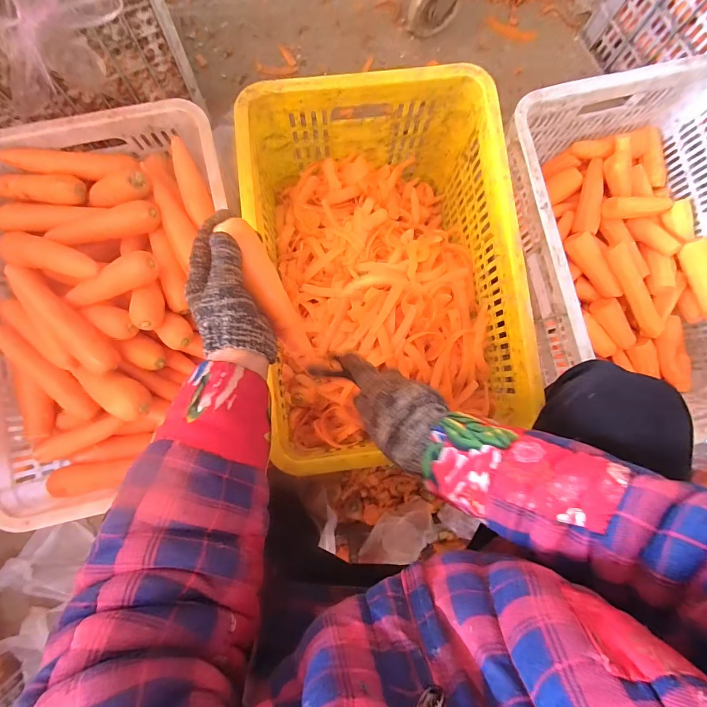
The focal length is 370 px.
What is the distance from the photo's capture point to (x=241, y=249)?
33.2 centimetres

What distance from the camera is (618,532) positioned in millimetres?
241

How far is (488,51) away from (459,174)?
45.5 cm

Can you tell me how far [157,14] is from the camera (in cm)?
53.0

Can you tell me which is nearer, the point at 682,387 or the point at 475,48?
the point at 682,387

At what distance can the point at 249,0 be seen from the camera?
0.85m

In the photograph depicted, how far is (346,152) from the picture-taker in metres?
0.63

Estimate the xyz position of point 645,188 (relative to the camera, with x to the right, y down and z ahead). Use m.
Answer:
(0.528, -0.297, 0.661)

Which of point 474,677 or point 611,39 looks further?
point 611,39

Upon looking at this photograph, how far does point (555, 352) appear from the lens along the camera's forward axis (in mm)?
596

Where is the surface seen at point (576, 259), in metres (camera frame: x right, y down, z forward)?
(0.395, -0.166, 0.649)

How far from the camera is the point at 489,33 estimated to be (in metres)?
0.81

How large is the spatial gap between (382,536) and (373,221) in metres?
0.57

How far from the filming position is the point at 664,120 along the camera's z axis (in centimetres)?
64.4

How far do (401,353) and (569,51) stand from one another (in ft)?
2.80

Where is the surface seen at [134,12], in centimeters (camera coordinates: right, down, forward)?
(-30.7, -47.9, 51.4)

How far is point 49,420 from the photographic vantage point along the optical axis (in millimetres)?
521

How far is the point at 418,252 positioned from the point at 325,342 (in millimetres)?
209

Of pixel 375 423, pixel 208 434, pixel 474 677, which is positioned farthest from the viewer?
pixel 375 423

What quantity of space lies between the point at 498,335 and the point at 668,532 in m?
0.36

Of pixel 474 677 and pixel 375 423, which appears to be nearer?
pixel 474 677

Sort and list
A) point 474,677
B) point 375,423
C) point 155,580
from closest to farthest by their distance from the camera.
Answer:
point 474,677
point 155,580
point 375,423

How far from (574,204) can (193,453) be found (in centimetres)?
73.5
